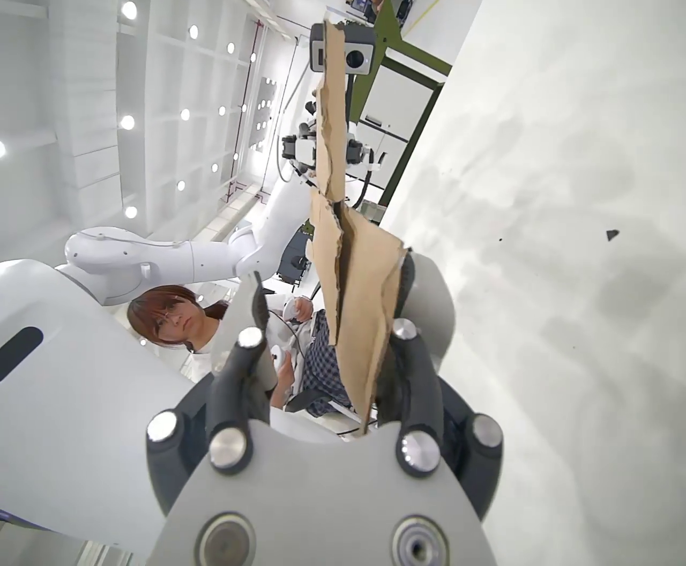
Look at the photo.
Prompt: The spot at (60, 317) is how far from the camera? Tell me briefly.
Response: Somewhere near 28.2 cm.

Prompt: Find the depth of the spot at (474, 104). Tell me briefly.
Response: Roughly 36.9 cm.

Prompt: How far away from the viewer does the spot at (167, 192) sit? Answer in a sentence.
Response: Its depth is about 497.5 cm.

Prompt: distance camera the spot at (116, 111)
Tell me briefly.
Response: About 373.9 cm from the camera.

